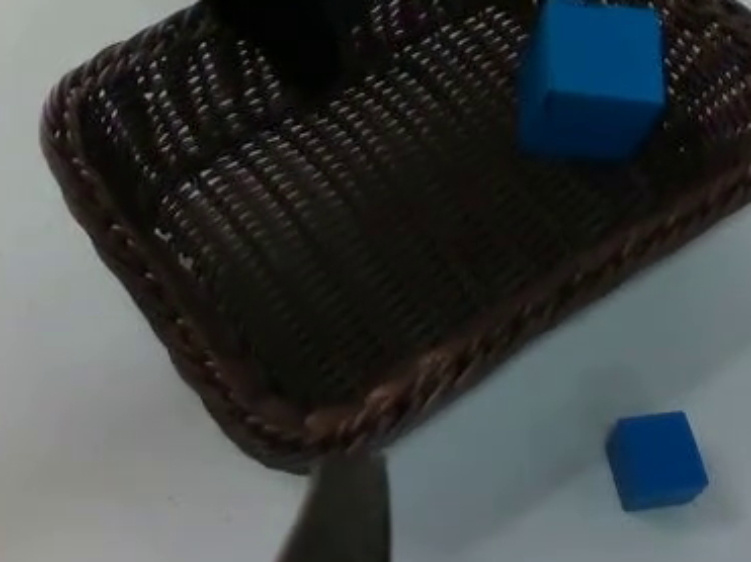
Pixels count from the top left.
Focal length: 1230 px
**Question:** Which is closer to where the photo was taken from, the large blue block located at (x=592, y=75) or the basket?
**Answer:** basket

**Question:** Is the small blue block located at (x=654, y=457) small enough across to fit a 2.4 cm opening?
**Answer:** No

**Question:** Report the point-to-point distance between the small blue block located at (x=654, y=457) and the large blue block located at (x=592, y=75). Give it in centimeters. Roughly is fine. Just the number.
**Answer:** 16

